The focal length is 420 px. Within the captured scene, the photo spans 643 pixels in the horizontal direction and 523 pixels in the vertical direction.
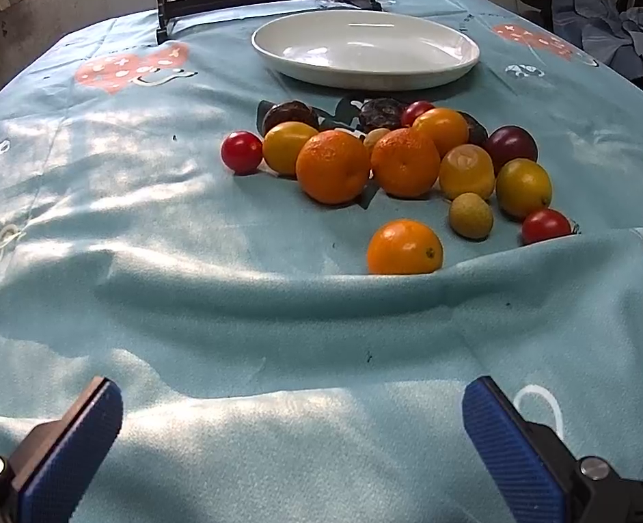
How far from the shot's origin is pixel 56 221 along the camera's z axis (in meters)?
0.259

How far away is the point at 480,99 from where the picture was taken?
1.238ft

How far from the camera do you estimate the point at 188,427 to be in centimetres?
14.4

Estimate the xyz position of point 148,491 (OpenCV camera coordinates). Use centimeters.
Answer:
(-6.2, 8.5, 12.7)

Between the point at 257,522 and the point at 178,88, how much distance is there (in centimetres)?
40.5

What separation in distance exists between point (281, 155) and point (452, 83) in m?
0.241

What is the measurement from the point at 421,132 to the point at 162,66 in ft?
1.187

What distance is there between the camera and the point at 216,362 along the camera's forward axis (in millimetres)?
187

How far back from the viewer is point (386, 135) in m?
0.262

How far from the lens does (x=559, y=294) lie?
198mm

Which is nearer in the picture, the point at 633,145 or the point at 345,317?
the point at 345,317

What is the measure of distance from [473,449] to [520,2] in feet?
5.410

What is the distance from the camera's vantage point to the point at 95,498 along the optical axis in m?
0.125

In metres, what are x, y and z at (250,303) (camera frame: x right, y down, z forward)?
(-0.034, 0.020, 0.200)

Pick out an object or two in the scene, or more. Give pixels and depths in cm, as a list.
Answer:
- ridge (264, 298): 19.9 cm
- white oval plate (365, 50): 46.4 cm
- red tomato (546, 226): 21.9 cm

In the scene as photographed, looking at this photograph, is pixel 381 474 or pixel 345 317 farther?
pixel 345 317

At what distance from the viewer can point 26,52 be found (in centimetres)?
98.7

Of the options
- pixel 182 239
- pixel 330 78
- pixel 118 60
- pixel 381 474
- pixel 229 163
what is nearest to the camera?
pixel 381 474
